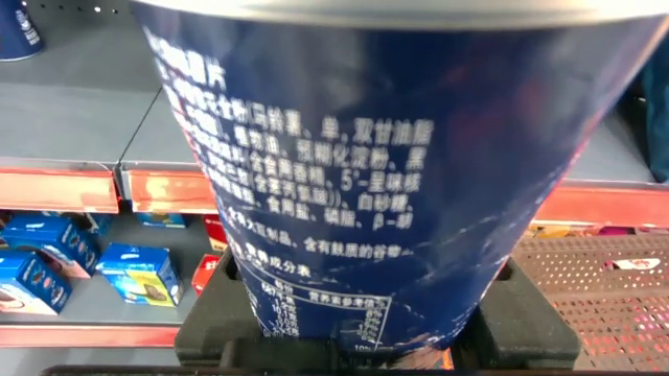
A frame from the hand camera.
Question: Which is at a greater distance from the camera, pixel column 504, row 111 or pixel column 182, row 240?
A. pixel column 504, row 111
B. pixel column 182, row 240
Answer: B. pixel column 182, row 240

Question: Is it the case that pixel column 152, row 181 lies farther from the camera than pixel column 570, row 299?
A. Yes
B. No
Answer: B. No

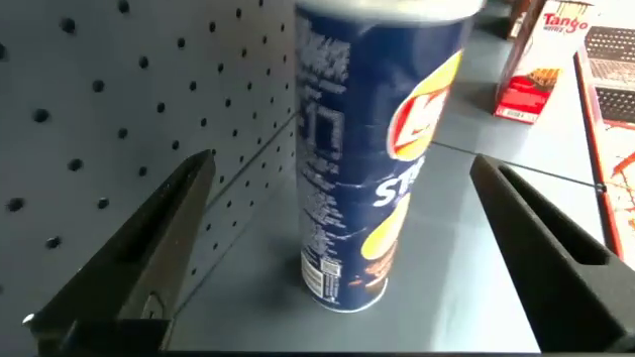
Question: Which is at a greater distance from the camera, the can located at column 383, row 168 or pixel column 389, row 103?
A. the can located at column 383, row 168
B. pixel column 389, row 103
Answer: A. the can located at column 383, row 168

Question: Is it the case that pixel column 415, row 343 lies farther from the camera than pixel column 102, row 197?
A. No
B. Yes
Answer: B. Yes

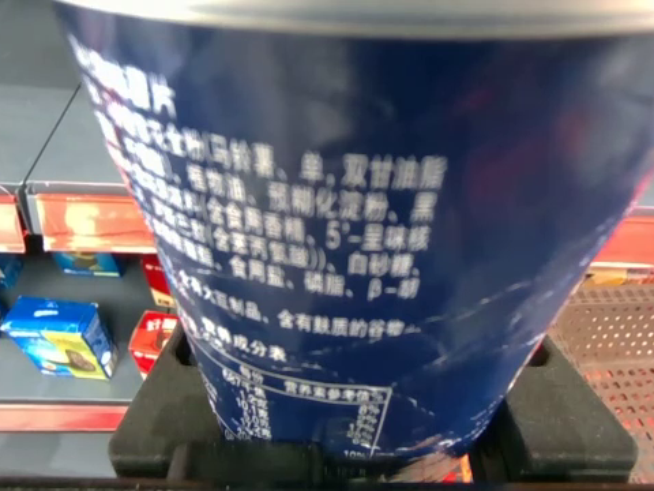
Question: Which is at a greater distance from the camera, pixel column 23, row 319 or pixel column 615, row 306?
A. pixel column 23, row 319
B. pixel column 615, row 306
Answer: A. pixel column 23, row 319

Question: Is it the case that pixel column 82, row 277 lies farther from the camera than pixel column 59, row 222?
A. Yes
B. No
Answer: A. Yes

